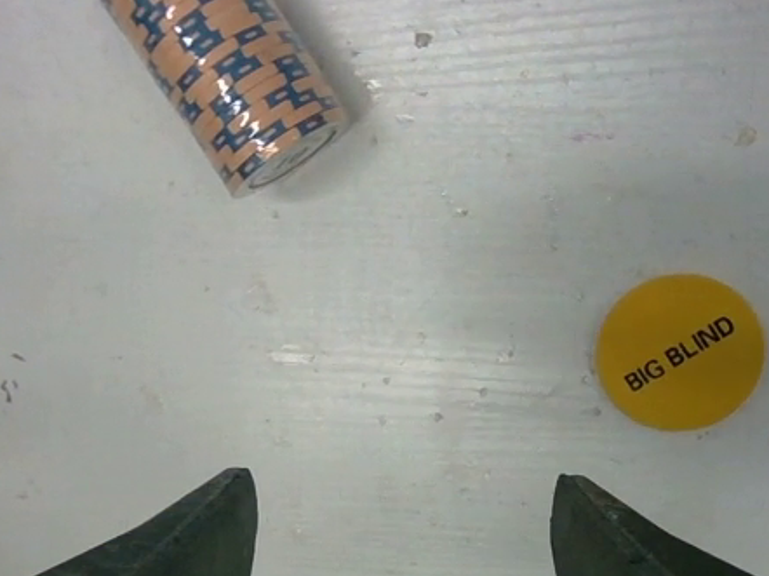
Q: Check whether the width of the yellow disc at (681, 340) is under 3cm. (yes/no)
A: no
